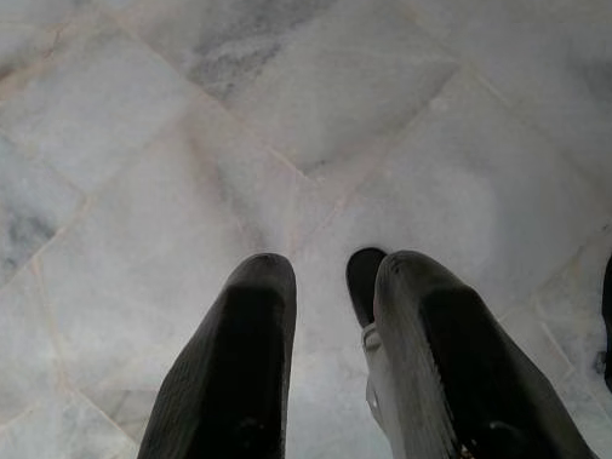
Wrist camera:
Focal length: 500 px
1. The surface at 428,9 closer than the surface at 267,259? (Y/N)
N
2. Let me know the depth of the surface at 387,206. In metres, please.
Roughly 0.665 m from the viewpoint.
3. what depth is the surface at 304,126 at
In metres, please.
0.679 m, roughly.
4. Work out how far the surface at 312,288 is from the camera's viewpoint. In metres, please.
About 0.678 m.
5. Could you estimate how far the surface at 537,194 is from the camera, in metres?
Maybe 0.643 m.
